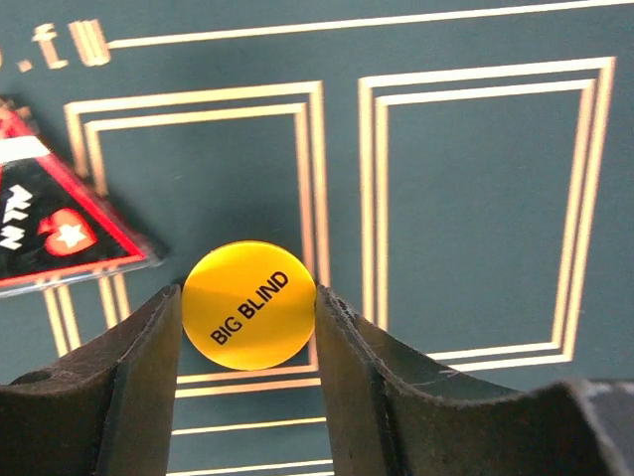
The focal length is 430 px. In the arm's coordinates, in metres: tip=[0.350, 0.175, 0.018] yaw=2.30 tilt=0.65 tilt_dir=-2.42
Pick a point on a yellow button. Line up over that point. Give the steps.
Yellow button: at (249, 287)
Where the gripper would land: (247, 320)
Gap right in the picture ≈ 0.001 m
Gap up in the picture ≈ 0.013 m
Picture right, in the arm's axes = (cos(yaw), sin(yaw)) = (cos(2.30), sin(2.30)) = (-0.666, 0.746)
Picture up, in the arm's axes = (-sin(yaw), cos(yaw)) = (-0.746, -0.666)
Move = gap right × picture right + gap up × picture up = 0.001 × (-0.666, 0.746) + 0.013 × (-0.746, -0.666) = (-0.010, -0.008) m
New position = tip + move = (0.350, 0.175) + (-0.010, -0.008) = (0.340, 0.167) m
Distance to move = √((-0.010)² + (-0.008)²) = 0.013 m
Lined up before the move (within 0.02 m)? 0.013 < 0.02, so yes
